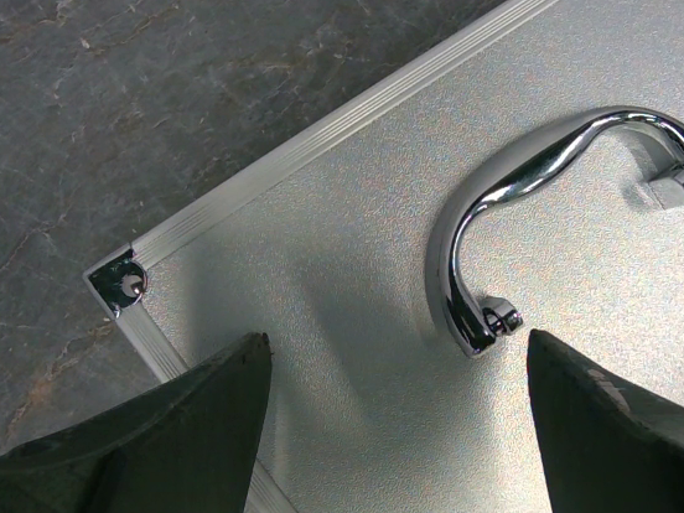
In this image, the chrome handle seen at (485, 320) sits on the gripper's right.
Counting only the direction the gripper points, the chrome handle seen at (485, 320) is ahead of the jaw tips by 0.9 cm.
